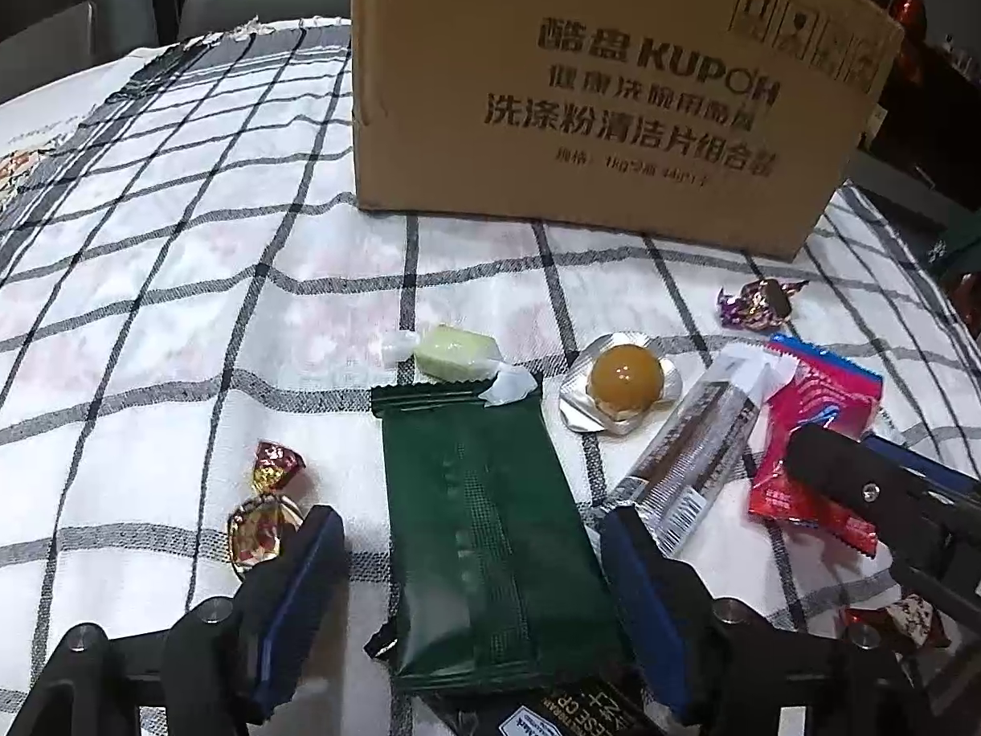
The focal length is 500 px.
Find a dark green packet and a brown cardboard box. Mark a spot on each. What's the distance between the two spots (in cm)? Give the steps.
Dark green packet: at (506, 605), depth: about 10.1 cm
Brown cardboard box: at (573, 54), depth: about 14.7 cm
Gap across the image: about 17.2 cm
Depth gap = 14.7 - 10.1 = 4.6 cm
Straight-line distance = sqrt(gap across the image^2 + depth gap^2) = sqrt(17.2^2 + 4.6^2) = 17.8 cm
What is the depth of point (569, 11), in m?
0.133
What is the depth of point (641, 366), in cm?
15.3
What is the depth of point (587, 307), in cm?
18.7
